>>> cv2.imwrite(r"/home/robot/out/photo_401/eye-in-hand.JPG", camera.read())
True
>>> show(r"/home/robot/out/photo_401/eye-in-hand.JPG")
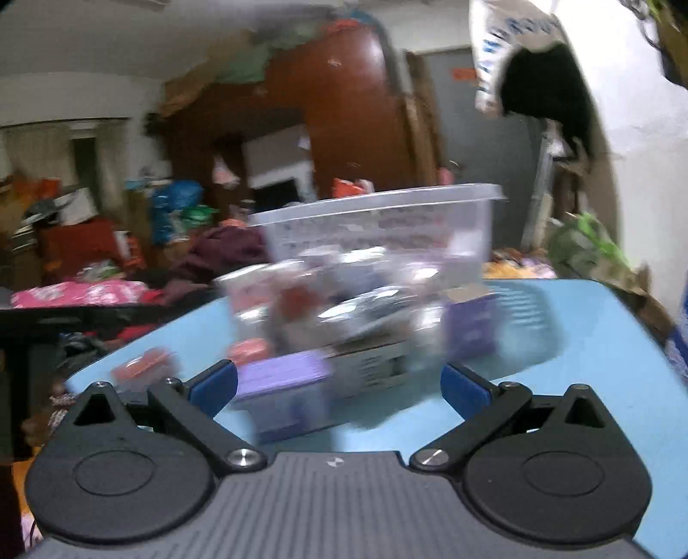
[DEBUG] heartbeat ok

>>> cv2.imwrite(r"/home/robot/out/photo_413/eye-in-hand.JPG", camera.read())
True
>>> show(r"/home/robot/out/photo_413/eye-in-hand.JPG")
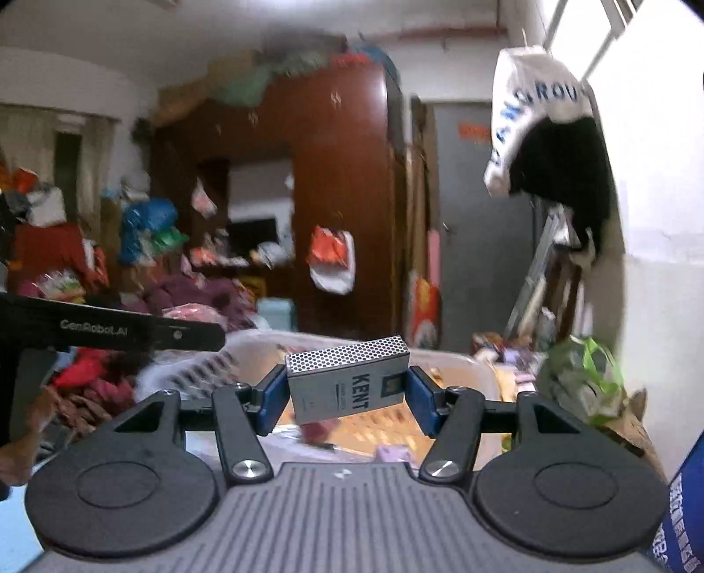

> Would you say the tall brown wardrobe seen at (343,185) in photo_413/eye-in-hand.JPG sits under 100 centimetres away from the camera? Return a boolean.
false
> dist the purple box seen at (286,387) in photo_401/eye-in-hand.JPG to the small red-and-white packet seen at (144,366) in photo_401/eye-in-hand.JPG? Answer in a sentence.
distance from the purple box seen at (286,387) in photo_401/eye-in-hand.JPG to the small red-and-white packet seen at (144,366) in photo_401/eye-in-hand.JPG is roughly 15.5 centimetres
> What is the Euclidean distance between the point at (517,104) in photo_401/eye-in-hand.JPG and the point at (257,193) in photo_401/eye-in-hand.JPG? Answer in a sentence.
In the real scene, the point at (517,104) in photo_401/eye-in-hand.JPG and the point at (257,193) in photo_401/eye-in-hand.JPG are separated by 281.0 centimetres, point to point.
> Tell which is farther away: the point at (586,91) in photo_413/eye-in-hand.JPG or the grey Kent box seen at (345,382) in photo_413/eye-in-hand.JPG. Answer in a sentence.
Depth comparison of the point at (586,91) in photo_413/eye-in-hand.JPG and the grey Kent box seen at (345,382) in photo_413/eye-in-hand.JPG: the farther is the point at (586,91) in photo_413/eye-in-hand.JPG.
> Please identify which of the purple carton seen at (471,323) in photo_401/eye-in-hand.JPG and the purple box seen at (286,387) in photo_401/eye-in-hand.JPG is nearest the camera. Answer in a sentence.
From the camera's viewpoint, the closer of the purple carton seen at (471,323) in photo_401/eye-in-hand.JPG and the purple box seen at (286,387) in photo_401/eye-in-hand.JPG is the purple box.
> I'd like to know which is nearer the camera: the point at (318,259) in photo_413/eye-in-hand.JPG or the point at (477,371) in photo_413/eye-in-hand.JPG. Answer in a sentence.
Of the point at (477,371) in photo_413/eye-in-hand.JPG and the point at (318,259) in photo_413/eye-in-hand.JPG, the one nearer the lens is the point at (477,371) in photo_413/eye-in-hand.JPG.
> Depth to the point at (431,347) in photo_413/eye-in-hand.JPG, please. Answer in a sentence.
The point at (431,347) in photo_413/eye-in-hand.JPG is at a depth of 253.3 centimetres.
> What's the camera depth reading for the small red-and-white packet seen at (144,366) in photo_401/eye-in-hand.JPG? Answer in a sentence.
The depth of the small red-and-white packet seen at (144,366) in photo_401/eye-in-hand.JPG is 23.6 centimetres.
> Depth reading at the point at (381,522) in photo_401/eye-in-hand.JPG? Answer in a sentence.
The point at (381,522) in photo_401/eye-in-hand.JPG sits 4.2 centimetres from the camera.
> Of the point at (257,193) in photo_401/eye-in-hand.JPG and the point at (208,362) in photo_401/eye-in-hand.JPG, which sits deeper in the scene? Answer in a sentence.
Between the point at (208,362) in photo_401/eye-in-hand.JPG and the point at (257,193) in photo_401/eye-in-hand.JPG, the one that lies farther from the camera is the point at (257,193) in photo_401/eye-in-hand.JPG.
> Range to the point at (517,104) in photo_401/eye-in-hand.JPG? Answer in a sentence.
The range from the camera to the point at (517,104) in photo_401/eye-in-hand.JPG is 94.3 centimetres.
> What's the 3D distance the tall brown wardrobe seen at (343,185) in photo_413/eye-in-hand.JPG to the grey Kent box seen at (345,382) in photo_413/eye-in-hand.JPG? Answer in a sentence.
The vector from the tall brown wardrobe seen at (343,185) in photo_413/eye-in-hand.JPG to the grey Kent box seen at (345,382) in photo_413/eye-in-hand.JPG has a length of 239.5 centimetres.
